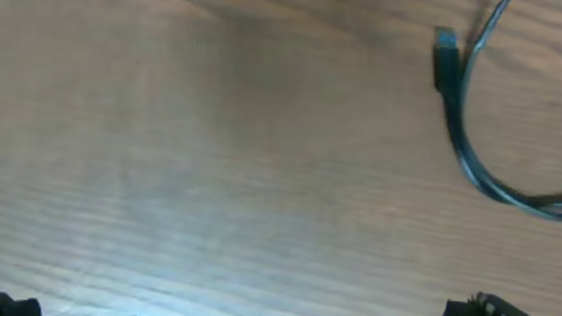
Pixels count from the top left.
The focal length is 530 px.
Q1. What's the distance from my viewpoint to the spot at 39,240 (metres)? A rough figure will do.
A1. 0.30 meters.

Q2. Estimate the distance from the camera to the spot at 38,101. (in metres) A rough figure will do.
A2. 0.30 meters or so.

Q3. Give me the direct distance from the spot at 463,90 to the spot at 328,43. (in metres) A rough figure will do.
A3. The distance is about 0.09 meters.

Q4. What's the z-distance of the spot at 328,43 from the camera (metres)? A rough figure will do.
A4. It's roughly 0.33 meters from the lens.

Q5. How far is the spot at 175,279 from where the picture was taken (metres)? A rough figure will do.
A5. Depth: 0.31 meters.

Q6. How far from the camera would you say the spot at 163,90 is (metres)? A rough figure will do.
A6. Estimated at 0.31 meters.

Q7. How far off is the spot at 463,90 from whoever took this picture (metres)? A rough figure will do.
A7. It's 0.33 meters away.

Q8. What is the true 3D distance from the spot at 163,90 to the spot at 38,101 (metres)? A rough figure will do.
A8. Somewhere around 0.07 meters.

